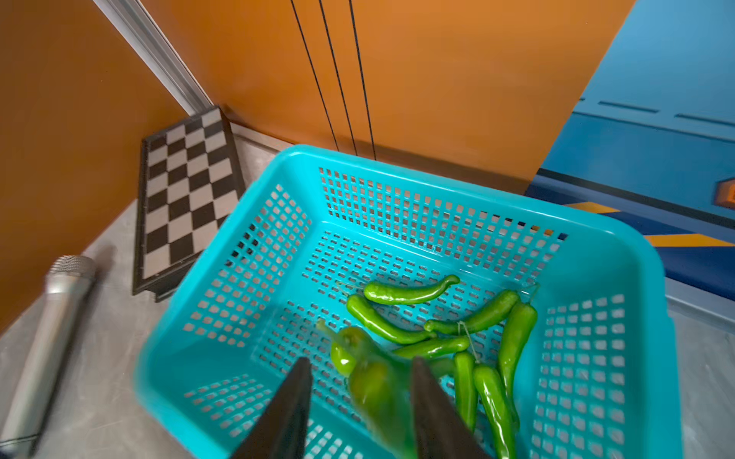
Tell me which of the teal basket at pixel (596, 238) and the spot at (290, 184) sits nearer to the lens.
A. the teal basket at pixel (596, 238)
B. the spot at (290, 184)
A
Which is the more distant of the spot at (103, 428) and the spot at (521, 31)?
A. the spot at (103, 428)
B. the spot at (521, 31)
A
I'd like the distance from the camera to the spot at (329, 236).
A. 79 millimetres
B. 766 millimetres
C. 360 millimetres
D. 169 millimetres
C
